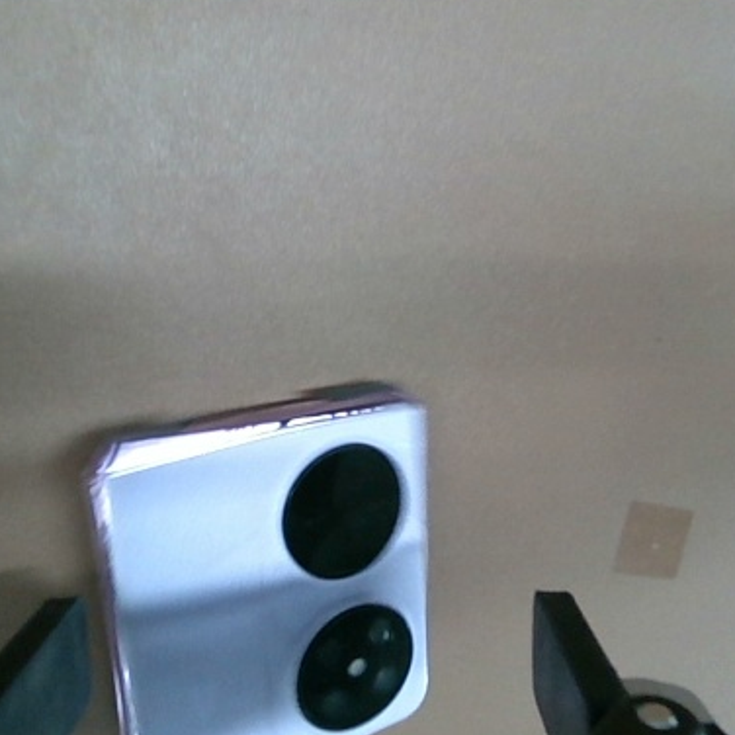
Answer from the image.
Query: how about the small phone, up or down from the gripper's centerline in the gripper cam? Format: JSON
Result: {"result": "up"}
Query: how far in front of the tool tip is the small phone, along the approach
Measure in cm. Format: JSON
Result: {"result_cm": 1.5}
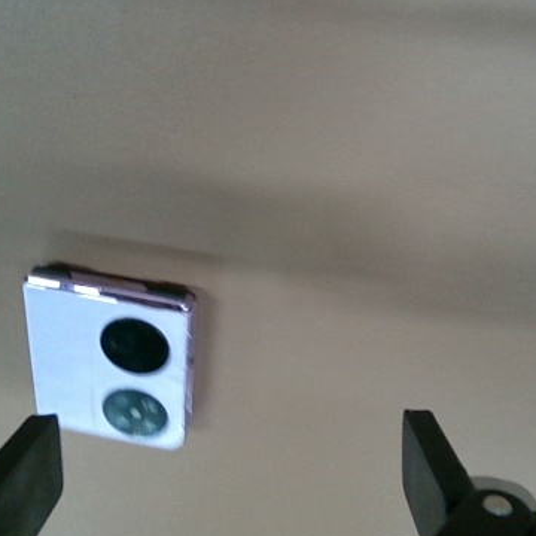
Query: how far in front of the tool tip is the small phone, along the approach
Measure in cm. Format: JSON
Result: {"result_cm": 8.4}
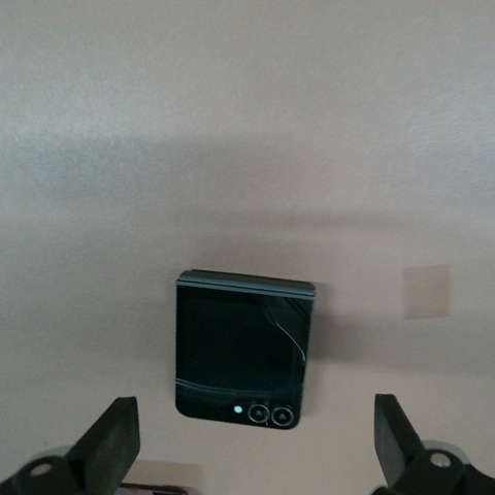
Query: how far in front of the tool tip is the small phone near column 242, row 325, along the approach
Measure in cm. Format: JSON
Result: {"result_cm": 4.6}
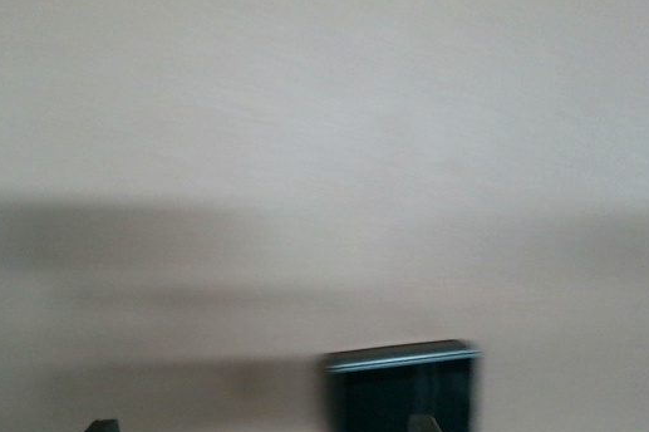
Query: how far in front of the tool tip is the small phone, along the approach
Measure in cm. Format: JSON
Result: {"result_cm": 7.2}
